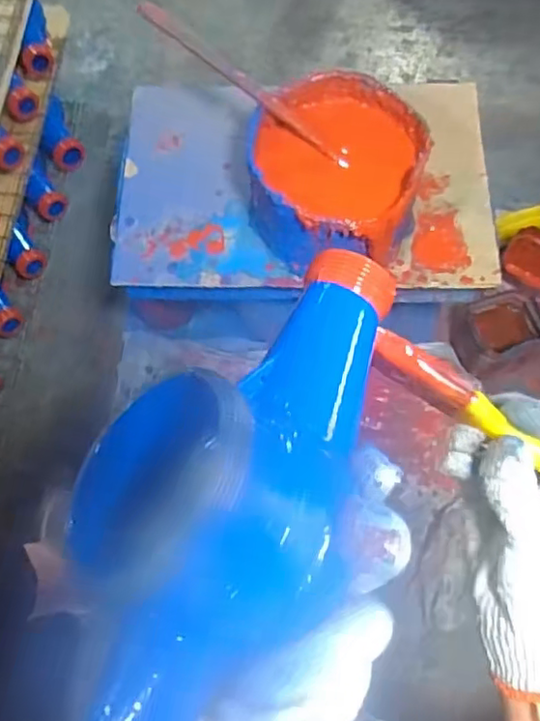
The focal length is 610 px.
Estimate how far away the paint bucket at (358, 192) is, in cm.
58.6
